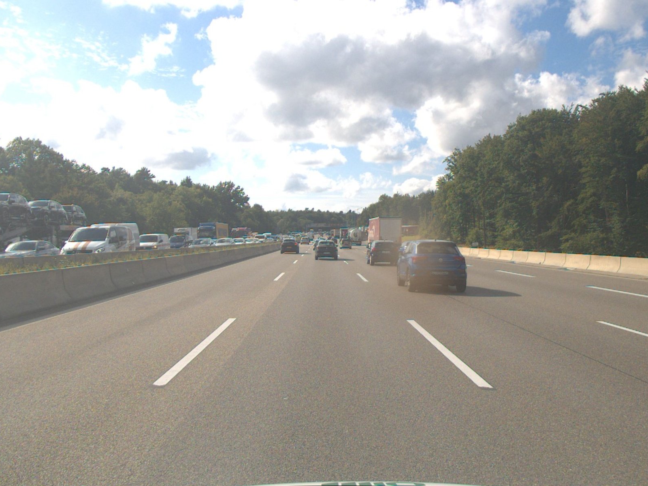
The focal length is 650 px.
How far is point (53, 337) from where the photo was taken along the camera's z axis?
1040 centimetres

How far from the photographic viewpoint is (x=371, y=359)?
8.61 metres

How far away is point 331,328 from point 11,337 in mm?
5173

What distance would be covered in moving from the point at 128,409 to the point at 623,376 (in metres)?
5.43

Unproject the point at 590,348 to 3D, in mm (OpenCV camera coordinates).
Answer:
(3869, 1452, 9404)

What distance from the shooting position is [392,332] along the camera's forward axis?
1101 cm

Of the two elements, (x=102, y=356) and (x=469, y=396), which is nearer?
(x=469, y=396)

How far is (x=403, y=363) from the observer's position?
8.27 metres

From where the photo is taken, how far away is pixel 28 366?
26.5 feet

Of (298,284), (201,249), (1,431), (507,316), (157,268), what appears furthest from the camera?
(201,249)

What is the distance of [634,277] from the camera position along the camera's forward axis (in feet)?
90.7

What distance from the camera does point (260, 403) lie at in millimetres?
6222

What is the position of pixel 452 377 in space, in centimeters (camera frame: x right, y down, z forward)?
(145, 145, 736)

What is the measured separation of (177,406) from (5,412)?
1530 mm

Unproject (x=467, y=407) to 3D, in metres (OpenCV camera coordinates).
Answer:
(1.33, 1.45, 6.02)

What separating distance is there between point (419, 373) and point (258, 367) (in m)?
1.92

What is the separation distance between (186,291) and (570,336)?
1196cm

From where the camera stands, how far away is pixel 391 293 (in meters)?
19.2

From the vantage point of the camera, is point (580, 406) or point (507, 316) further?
point (507, 316)

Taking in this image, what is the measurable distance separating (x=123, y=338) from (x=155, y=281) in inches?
535

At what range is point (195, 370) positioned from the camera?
25.2 feet

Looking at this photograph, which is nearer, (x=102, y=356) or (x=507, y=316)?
(x=102, y=356)

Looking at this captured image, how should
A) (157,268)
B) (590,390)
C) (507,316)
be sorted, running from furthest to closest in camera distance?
1. (157,268)
2. (507,316)
3. (590,390)
